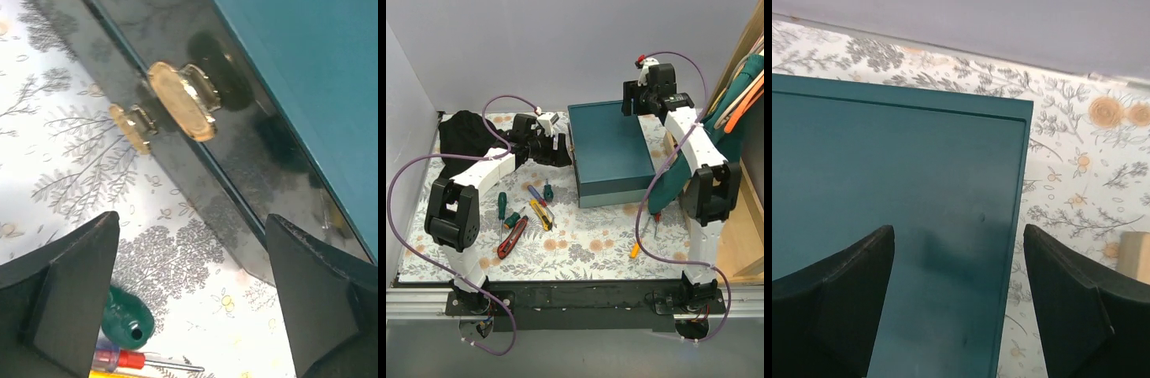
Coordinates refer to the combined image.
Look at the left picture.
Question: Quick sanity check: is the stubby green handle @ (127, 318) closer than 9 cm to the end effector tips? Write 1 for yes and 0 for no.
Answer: 0

